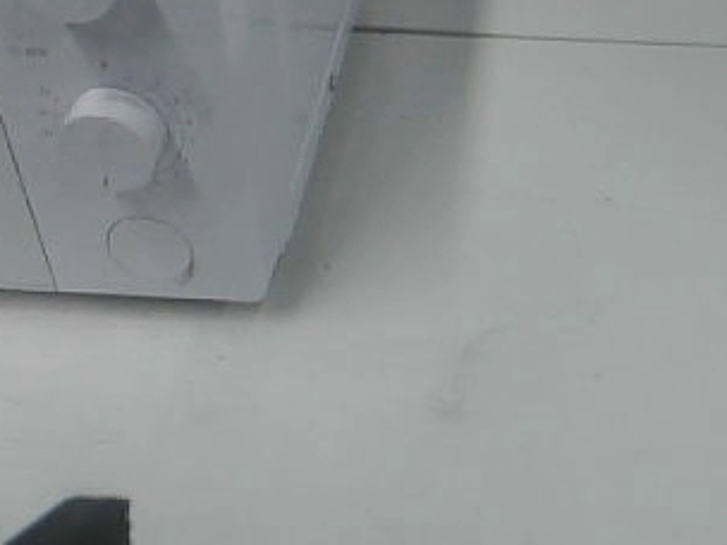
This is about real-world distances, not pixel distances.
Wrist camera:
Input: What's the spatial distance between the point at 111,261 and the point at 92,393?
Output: 0.056 m.
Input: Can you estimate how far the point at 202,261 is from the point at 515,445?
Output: 0.153 m.
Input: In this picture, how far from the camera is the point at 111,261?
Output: 0.522 m.
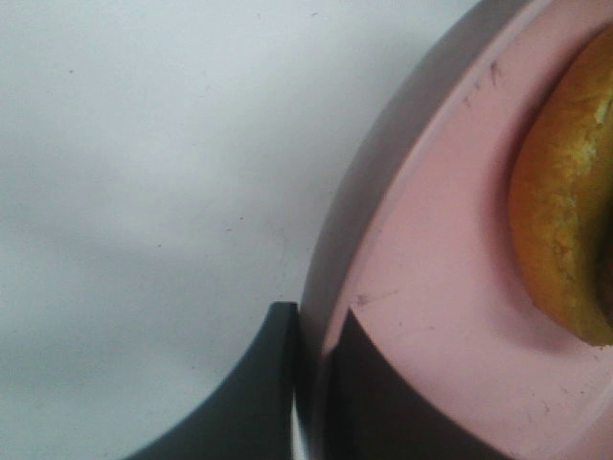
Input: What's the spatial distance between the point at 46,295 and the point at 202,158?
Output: 0.083 m.
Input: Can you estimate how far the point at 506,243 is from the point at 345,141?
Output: 0.118 m.
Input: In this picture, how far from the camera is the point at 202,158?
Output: 0.202 m.
